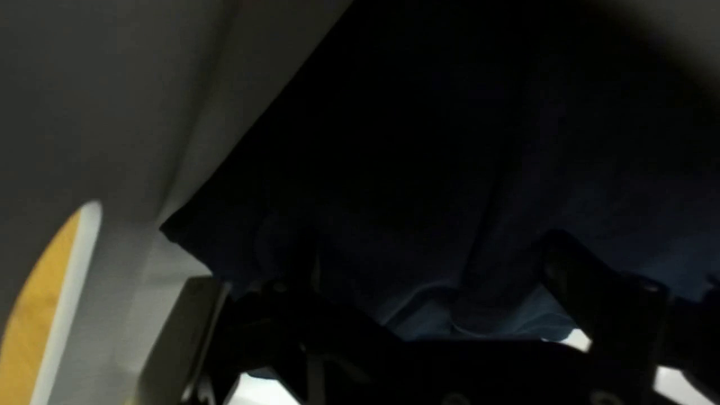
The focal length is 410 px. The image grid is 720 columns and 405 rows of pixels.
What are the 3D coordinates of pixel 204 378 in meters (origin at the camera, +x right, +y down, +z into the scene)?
(-0.031, 0.035, 0.083)

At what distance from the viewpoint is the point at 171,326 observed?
9.7 centimetres

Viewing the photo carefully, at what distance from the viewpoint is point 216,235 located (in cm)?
16.3

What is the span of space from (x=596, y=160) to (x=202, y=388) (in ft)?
0.517

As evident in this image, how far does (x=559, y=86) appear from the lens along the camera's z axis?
6.09 inches

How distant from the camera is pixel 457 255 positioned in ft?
0.533

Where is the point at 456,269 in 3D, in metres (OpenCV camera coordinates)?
(0.038, 0.026, 0.164)

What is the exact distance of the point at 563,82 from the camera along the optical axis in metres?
0.155

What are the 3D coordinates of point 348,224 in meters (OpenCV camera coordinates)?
(-0.004, 0.008, 0.158)

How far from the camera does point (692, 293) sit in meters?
0.178

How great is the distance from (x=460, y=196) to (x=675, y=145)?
8.9 centimetres

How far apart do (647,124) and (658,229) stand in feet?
0.143

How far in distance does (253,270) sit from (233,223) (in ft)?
0.067

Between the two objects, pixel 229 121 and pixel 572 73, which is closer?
pixel 572 73

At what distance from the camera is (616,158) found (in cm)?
16.4

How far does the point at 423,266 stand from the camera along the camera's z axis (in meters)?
0.160

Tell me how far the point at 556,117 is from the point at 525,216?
0.039 m

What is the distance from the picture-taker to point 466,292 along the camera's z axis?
0.168 metres
